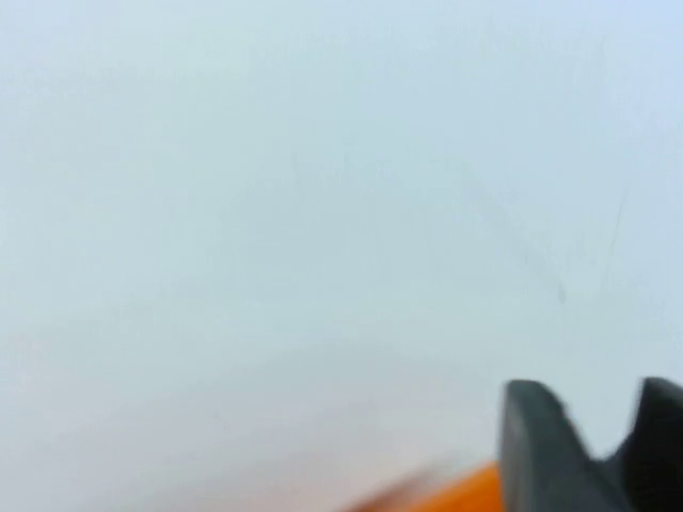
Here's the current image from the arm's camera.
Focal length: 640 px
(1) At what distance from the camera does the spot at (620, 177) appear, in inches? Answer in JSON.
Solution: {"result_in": 16.5}
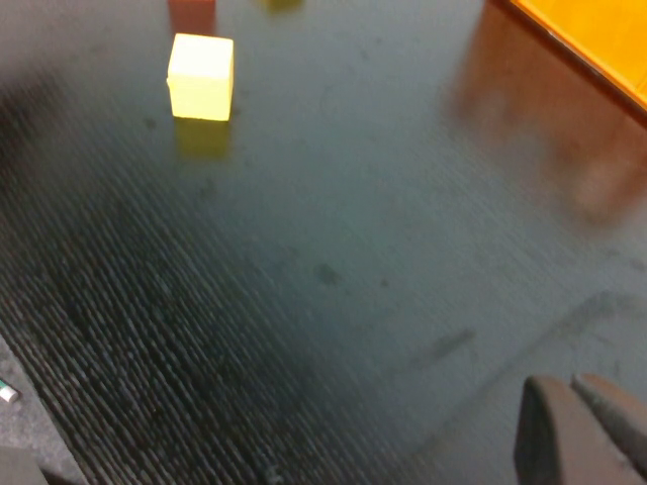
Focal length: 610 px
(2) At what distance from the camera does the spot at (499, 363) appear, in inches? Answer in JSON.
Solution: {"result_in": 12.5}
